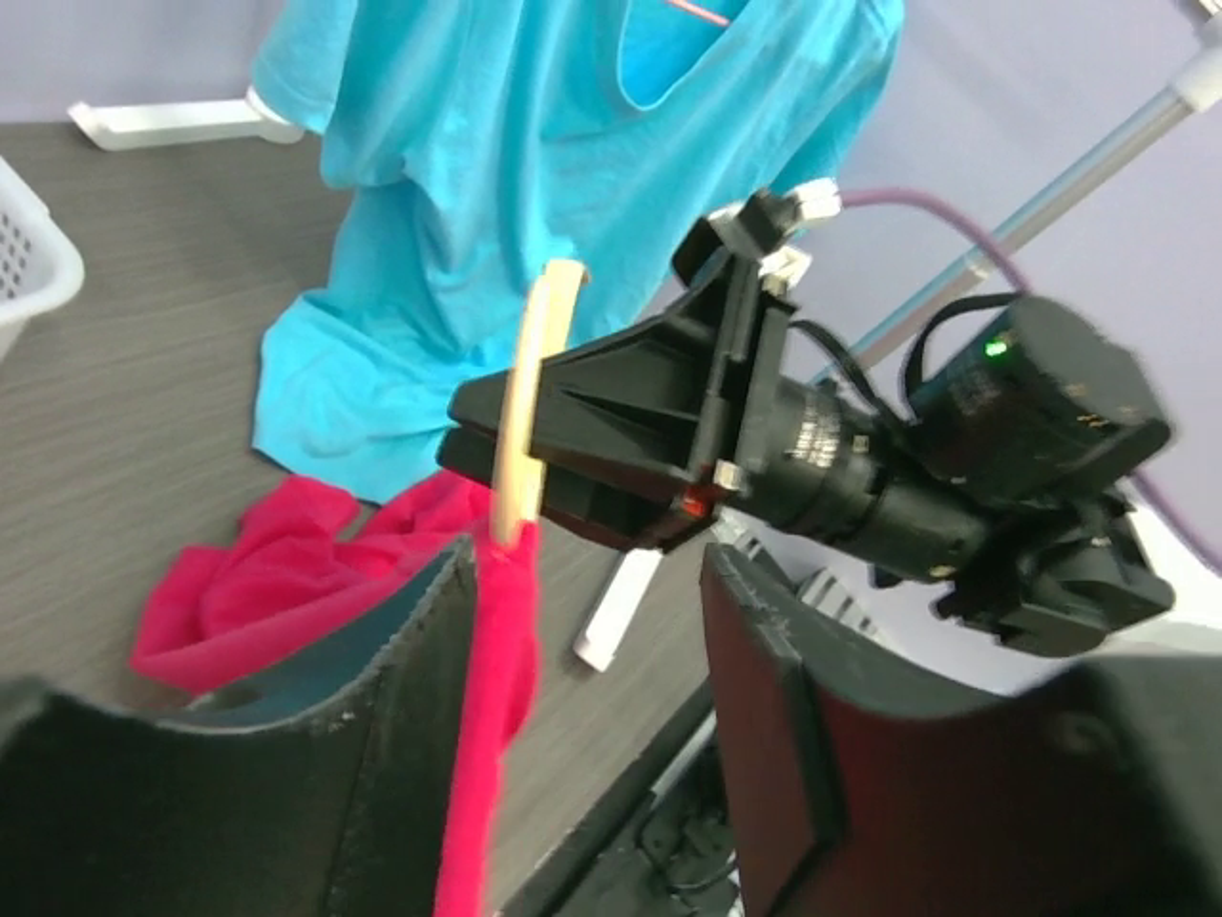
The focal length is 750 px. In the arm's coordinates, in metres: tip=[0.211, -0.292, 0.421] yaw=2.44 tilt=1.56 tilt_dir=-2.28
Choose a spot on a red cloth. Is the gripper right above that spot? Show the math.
Red cloth: pixel (235, 610)
Spot straight below the gripper: (230, 886)
Offset right in the picture ≈ -0.047 m
Offset up in the picture ≈ 0.136 m
Picture right, in the arm's axes = (cos(yaw), sin(yaw)) = (cos(2.44), sin(2.44)) = (-0.764, 0.645)
Picture up, in the arm's axes = (-sin(yaw), cos(yaw)) = (-0.645, -0.764)
Move = offset right * picture right + offset up * picture up = -0.047 * (-0.764, 0.645) + 0.136 * (-0.645, -0.764) = (-0.052, -0.134) m
Target = tip + move = (0.211, -0.292) + (-0.052, -0.134) = (0.159, -0.426) m
Distance to move = sqrt((-0.052)^2 + (-0.134)^2) = 0.144 m
Lined up (within 0.02 m)? 0.144 >= 0.02, so no
